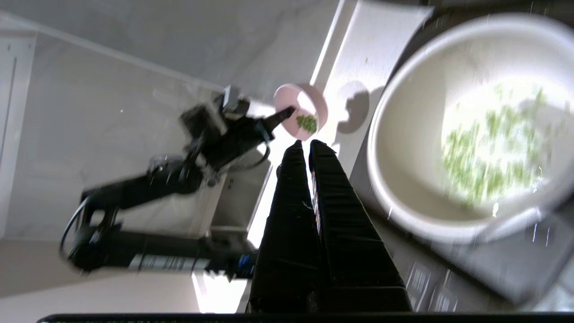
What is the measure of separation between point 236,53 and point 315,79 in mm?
232

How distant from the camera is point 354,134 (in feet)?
2.282

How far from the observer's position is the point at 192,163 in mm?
552

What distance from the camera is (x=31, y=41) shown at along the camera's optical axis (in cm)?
100.6

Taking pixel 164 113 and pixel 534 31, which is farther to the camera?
pixel 164 113

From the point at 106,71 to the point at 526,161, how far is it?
1.287 meters

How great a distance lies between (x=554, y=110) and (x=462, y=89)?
111 mm

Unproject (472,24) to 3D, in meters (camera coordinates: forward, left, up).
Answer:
(0.327, -0.210, 0.159)

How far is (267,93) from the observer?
0.781 m

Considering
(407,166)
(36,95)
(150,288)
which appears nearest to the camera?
(407,166)

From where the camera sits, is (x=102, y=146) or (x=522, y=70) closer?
(x=522, y=70)

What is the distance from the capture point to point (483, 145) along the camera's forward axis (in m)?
0.402

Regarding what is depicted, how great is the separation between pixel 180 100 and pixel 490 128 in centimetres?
115.9

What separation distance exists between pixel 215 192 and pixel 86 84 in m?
0.675

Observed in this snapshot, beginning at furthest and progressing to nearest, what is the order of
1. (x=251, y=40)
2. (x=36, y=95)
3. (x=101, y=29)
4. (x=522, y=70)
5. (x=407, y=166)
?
1. (x=36, y=95)
2. (x=251, y=40)
3. (x=101, y=29)
4. (x=407, y=166)
5. (x=522, y=70)

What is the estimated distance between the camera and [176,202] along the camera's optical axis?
149.1 centimetres

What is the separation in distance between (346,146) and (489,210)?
14.80 inches

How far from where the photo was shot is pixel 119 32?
59.4 cm

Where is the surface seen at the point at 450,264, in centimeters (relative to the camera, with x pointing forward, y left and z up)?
(28.0, -15.7, -9.6)

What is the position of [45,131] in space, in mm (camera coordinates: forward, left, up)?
(1119, 931, 130)

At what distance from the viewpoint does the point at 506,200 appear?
361 mm

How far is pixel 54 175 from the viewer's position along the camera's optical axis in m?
1.200

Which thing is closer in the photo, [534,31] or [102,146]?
[534,31]
